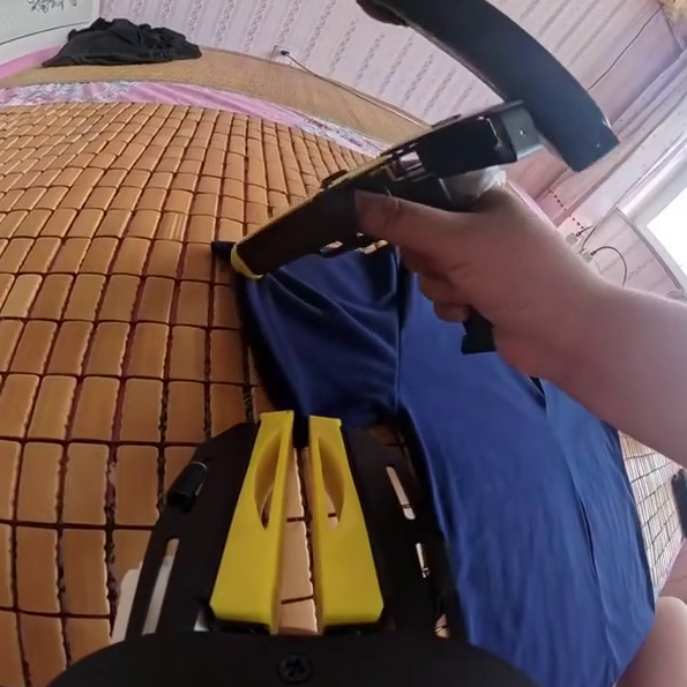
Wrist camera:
The bamboo bed mat at column 37, row 311 closer than the navy short-sleeve shirt at column 499, row 470?
(a) Yes
(b) No
a
Please report how much more distance separates the camera from the spot at column 77, row 437 than from the spot at column 363, row 509.
(a) 5.3 centimetres
(b) 8.7 centimetres
a
What's the depth of the spot at column 360, row 679 in this frame?
(a) 3.4 centimetres
(b) 6.1 centimetres
a
What is the distance between the navy short-sleeve shirt at column 499, row 470 and the spot at column 484, row 577, measured point to point?
(a) 16.6 centimetres
(b) 5.7 centimetres
(c) 9.7 centimetres
c
Say which is more distant from the camera: the spot at column 137, row 346 or the spot at column 495, row 534.
(a) the spot at column 495, row 534
(b) the spot at column 137, row 346
a
The spot at column 484, row 577 — depth?
(a) 71.0 centimetres
(b) 19.1 centimetres
(c) 36.8 centimetres
(d) 137.0 centimetres
b
